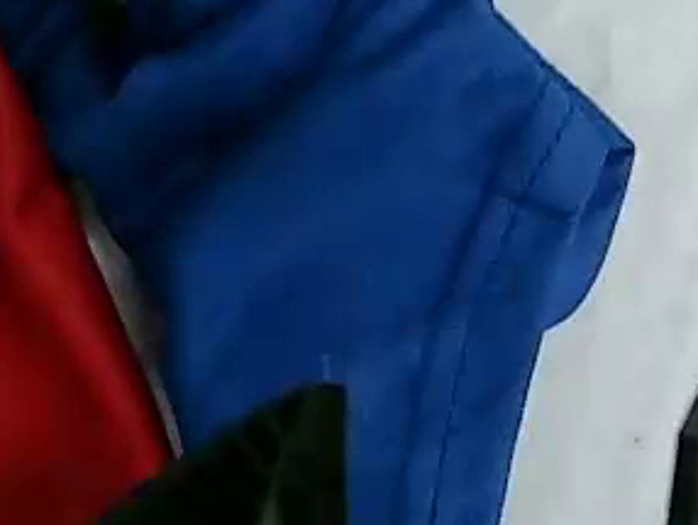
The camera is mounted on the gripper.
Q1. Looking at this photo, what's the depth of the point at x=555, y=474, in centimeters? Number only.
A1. 20.1

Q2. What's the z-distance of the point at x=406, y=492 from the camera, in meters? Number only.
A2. 0.195

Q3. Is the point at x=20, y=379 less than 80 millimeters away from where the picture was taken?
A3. no

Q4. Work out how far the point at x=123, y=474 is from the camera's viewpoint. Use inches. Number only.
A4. 8.1

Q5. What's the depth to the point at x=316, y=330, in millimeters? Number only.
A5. 192

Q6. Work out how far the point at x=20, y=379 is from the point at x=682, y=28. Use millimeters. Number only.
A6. 136

